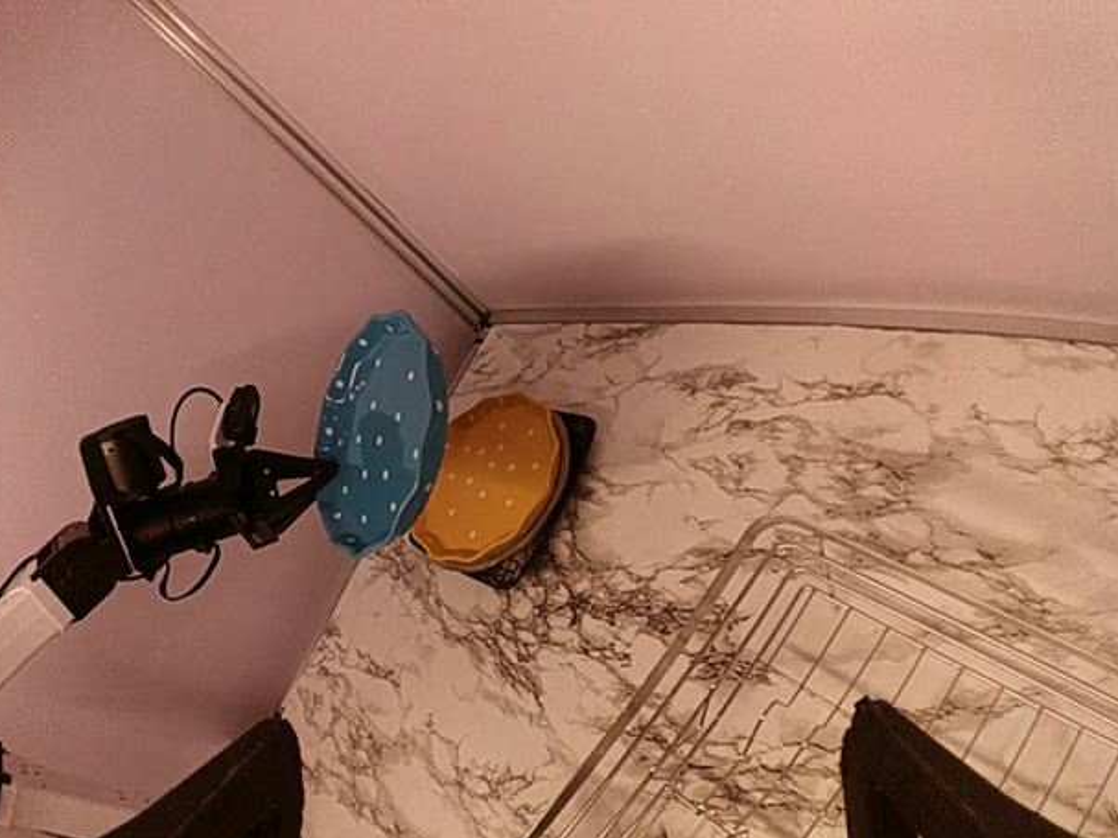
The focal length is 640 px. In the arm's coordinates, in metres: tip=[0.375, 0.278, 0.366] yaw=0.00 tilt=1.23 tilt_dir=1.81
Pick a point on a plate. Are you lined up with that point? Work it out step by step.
Plate: pixel (385, 406)
Where the gripper would land, going straight down: (875, 813)
Error right in the image ≈ -0.265 m
Error up in the image ≈ 0.319 m
Image right, in the arm's axes = (cos(yaw), sin(yaw)) = (cos(0.00), sin(0.00)) = (1.000, 0.000)
Image up, in the arm's axes = (-sin(yaw), cos(yaw)) = (0.000, 1.000)
Move = error right × image right + error up × image up = -0.265 × (1.000, 0.000) + 0.319 × (0.000, 1.000) = (-0.265, 0.319) m
Goal = tip + move = (0.375, 0.278) + (-0.265, 0.319) = (0.110, 0.597) m
Length of the move = √((-0.265)² + 0.319²) = 0.415 m
Lined up (within 0.02 m)? 0.415 ≥ 0.02, so no
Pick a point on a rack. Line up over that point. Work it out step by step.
Rack: pixel (710, 783)
Where the gripper would land, going straight down: (875, 813)
Error right in the image ≈ -0.113 m
Error up in the image ≈ 0.044 m
Image right, in the arm's axes = (cos(yaw), sin(yaw)) = (cos(0.00), sin(0.00)) = (1.000, 0.000)
Image up, in the arm's axes = (-sin(yaw), cos(yaw)) = (0.000, 1.000)
Move = error right × image right + error up × image up = -0.113 × (1.000, 0.000) + 0.044 × (0.000, 1.000) = (-0.113, 0.044) m
Goal = tip + move = (0.375, 0.278) + (-0.113, 0.044) = (0.262, 0.322) m
Length of the move = √((-0.113)² + 0.044²) = 0.121 m
Lined up to begin with (within 0.02 m)? 0.121 ≥ 0.02, so no
